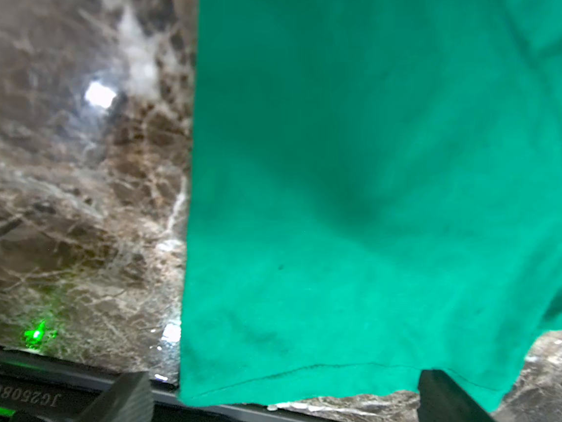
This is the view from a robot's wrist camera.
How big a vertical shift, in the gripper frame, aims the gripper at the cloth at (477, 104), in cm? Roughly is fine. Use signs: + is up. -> 7
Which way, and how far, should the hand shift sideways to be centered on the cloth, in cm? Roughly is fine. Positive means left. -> -6
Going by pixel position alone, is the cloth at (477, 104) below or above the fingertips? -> above
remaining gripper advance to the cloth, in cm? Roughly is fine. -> 4
